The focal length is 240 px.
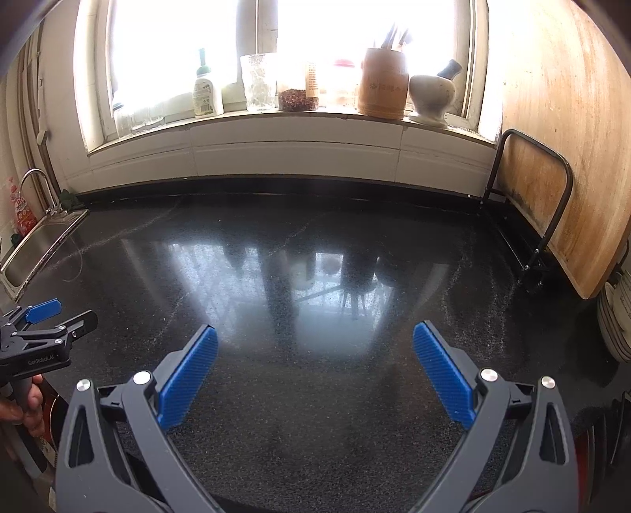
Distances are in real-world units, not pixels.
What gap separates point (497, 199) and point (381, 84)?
0.356 meters

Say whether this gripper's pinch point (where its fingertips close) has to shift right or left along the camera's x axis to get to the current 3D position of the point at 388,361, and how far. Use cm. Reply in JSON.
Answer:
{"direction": "right", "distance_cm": 7.5}

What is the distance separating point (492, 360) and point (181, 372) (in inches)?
12.47

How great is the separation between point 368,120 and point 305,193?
0.200 m

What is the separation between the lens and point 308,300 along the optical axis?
0.297 meters

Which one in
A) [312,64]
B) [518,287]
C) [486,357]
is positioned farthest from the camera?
[312,64]

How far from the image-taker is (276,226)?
41.5cm

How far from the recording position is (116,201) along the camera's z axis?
0.533 metres

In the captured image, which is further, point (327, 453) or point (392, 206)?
point (392, 206)

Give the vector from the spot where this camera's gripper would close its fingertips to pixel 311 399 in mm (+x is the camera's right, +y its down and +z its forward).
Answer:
(-7, 98, 76)

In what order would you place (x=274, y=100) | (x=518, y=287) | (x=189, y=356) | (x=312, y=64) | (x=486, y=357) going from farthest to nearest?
(x=274, y=100), (x=312, y=64), (x=518, y=287), (x=486, y=357), (x=189, y=356)

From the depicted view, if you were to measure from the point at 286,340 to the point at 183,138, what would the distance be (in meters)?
0.489

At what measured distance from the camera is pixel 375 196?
0.485 meters

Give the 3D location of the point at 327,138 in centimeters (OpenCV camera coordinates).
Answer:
(1.9, -23.5, 43.1)

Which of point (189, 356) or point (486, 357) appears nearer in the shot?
point (189, 356)

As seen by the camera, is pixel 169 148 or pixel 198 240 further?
pixel 169 148

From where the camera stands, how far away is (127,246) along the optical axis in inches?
14.66

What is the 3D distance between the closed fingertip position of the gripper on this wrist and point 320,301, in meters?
0.168

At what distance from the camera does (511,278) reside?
0.326 meters

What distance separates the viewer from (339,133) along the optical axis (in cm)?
42.1

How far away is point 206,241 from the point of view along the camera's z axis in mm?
382

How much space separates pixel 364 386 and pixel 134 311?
0.316 meters

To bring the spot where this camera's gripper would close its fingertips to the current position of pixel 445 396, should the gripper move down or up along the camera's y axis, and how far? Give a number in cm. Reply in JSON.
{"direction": "down", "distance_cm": 1.7}

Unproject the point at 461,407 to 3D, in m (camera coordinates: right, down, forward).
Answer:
(0.049, 0.050, 0.061)

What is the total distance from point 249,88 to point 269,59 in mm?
75

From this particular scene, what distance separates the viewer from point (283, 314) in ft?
0.922

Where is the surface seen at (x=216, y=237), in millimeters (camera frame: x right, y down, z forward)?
(-173, -37, 390)
